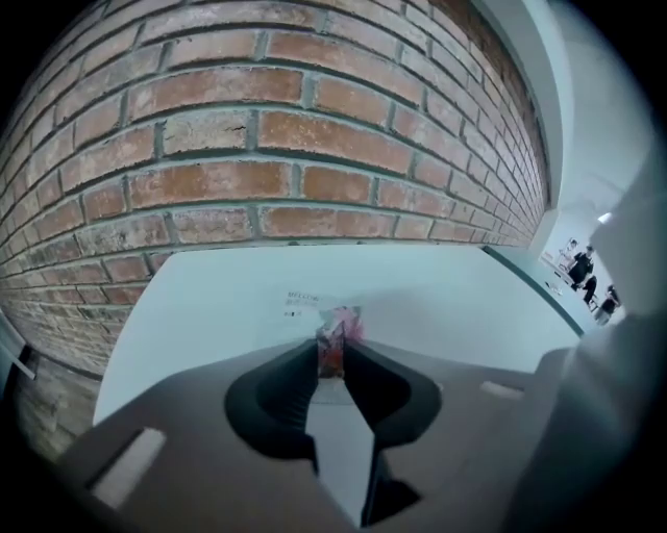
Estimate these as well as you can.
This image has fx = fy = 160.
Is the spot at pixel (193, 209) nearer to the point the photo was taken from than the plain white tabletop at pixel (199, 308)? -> no
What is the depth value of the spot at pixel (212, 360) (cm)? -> approximately 9.4 cm
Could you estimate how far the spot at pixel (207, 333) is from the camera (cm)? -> approximately 9.5 cm
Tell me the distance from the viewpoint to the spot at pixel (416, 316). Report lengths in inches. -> approximately 5.7 in
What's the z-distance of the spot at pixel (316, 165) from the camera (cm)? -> approximately 17.5 cm
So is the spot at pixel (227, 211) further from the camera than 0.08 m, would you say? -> yes
